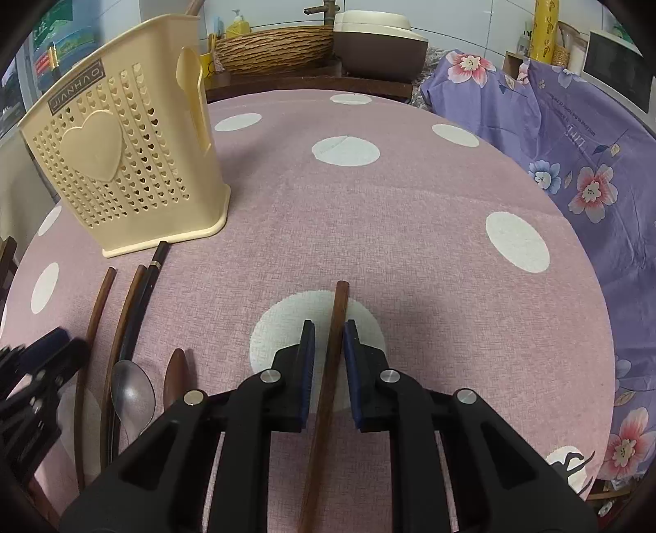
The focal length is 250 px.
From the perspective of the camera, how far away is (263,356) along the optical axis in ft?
0.407

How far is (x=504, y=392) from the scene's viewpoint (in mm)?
104

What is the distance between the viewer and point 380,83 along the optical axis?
1.618ft

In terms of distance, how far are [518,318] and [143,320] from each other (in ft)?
0.826

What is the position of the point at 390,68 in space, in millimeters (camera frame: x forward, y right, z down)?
(450, 147, -464)

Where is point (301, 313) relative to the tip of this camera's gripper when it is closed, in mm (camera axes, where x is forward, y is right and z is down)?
(10, -17, -9)

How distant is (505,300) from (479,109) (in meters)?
0.562

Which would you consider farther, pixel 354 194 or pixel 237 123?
pixel 237 123

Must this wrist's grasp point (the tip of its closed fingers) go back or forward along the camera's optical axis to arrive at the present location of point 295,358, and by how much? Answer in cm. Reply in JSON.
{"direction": "back", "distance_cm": 4.1}

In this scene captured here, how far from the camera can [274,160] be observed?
0.237m

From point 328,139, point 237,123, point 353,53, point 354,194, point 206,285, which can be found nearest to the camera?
point 206,285

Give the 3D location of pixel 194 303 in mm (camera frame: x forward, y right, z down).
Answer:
(142, -85, 25)

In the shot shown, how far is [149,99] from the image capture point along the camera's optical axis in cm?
8.4

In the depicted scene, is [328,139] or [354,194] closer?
[354,194]

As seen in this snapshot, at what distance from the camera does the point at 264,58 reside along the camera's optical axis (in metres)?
0.489

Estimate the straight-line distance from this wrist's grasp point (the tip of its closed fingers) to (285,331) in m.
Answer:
0.025

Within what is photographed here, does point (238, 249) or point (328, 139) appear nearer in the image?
point (238, 249)

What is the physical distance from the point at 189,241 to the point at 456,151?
0.992ft

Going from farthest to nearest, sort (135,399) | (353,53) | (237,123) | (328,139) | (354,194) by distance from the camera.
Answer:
1. (353,53)
2. (237,123)
3. (328,139)
4. (354,194)
5. (135,399)

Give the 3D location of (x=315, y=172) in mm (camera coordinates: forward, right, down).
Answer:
(221, -13, -84)

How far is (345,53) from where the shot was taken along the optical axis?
45.0 cm

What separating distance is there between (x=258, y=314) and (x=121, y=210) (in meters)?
0.132

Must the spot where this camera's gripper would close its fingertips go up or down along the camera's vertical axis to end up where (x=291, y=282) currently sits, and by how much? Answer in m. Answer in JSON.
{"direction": "up", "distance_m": 0.026}

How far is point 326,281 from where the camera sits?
0.152 metres

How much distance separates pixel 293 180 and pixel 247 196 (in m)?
0.043

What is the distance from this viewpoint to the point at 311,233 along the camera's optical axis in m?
0.175

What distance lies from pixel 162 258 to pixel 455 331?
20.6 cm
